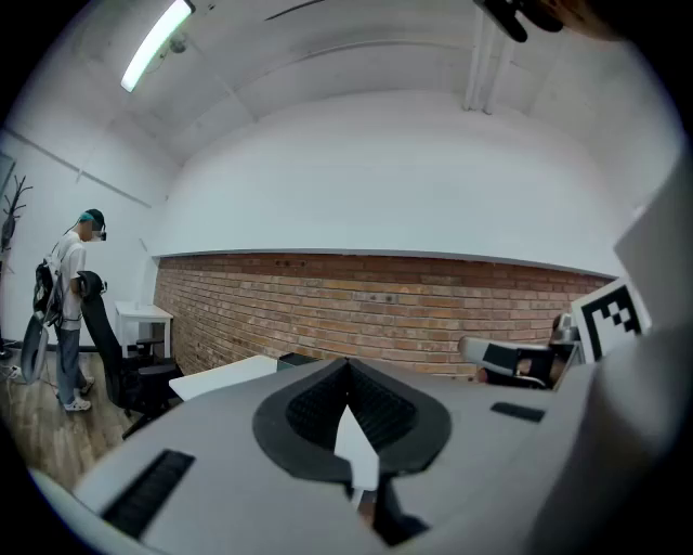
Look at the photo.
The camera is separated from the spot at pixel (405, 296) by 84.6 centimeters.
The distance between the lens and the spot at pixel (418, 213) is 75.5 centimeters.
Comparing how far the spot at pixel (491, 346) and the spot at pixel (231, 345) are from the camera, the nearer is the spot at pixel (491, 346).
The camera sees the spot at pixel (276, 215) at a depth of 96.2 centimeters.
